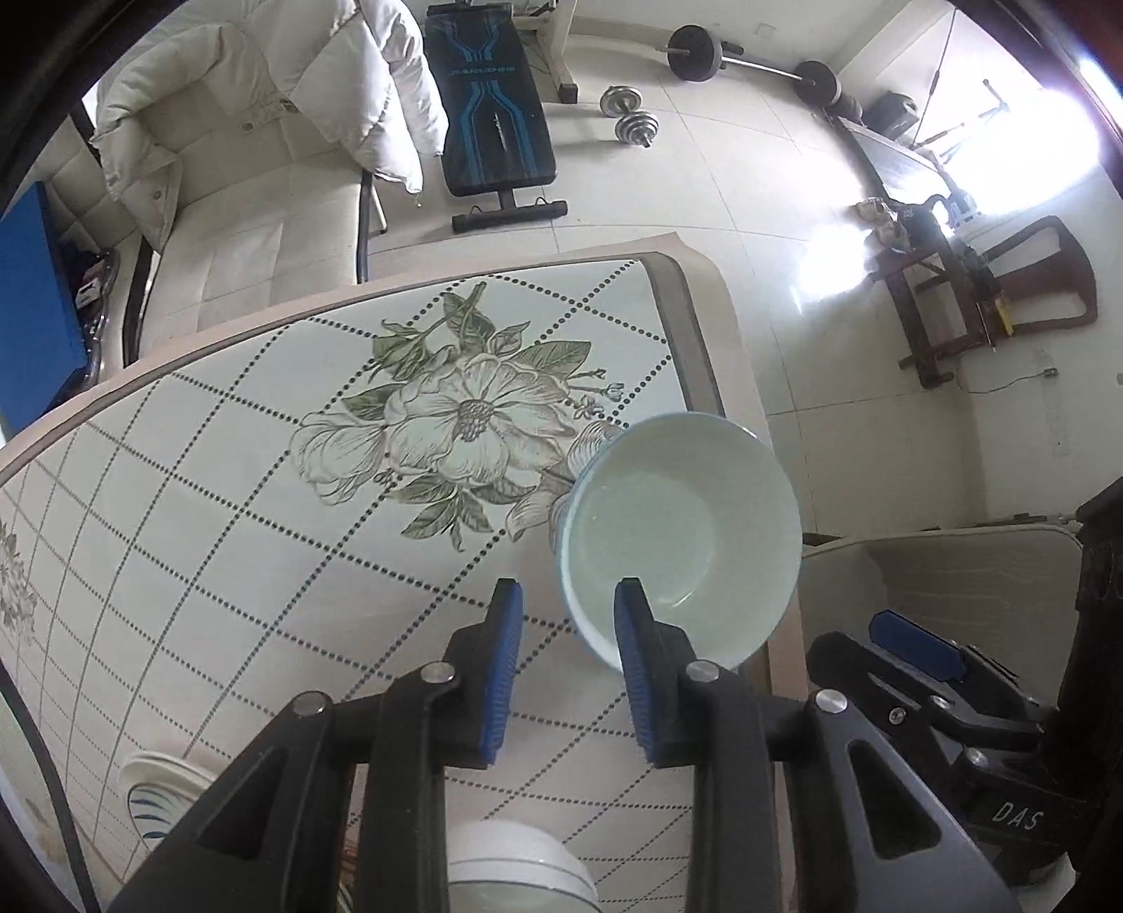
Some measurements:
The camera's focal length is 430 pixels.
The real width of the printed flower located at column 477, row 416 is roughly 6.5 cm.
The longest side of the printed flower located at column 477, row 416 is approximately 9.3 cm.
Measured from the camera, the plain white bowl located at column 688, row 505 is 22.2 cm away.
